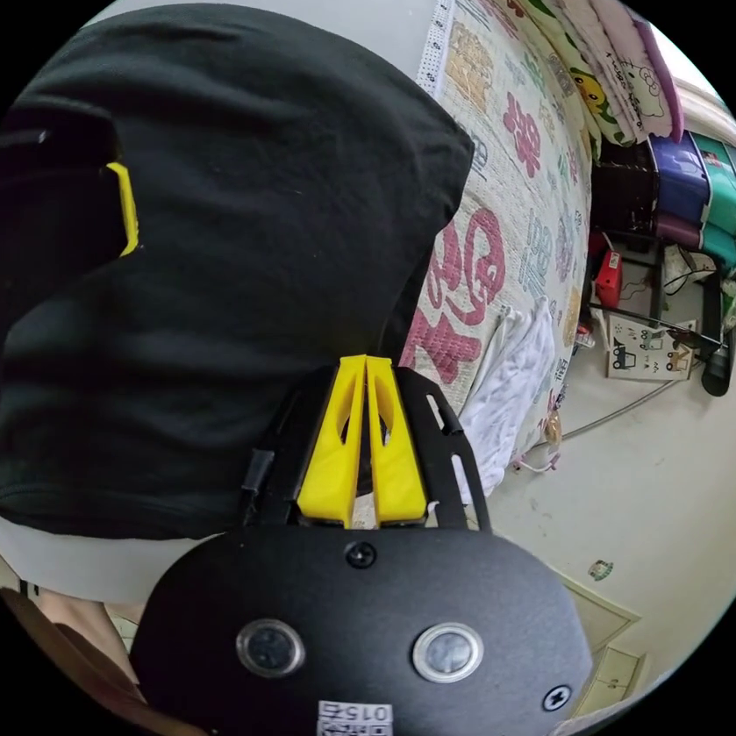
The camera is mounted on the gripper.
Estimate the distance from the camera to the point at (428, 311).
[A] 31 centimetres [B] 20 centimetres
A
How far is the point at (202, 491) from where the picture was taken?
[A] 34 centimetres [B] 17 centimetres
B
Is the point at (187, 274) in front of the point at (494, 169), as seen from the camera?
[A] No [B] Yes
B
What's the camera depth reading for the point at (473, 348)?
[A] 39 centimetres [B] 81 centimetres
A
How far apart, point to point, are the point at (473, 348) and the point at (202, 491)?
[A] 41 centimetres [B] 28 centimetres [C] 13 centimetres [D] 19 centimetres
A
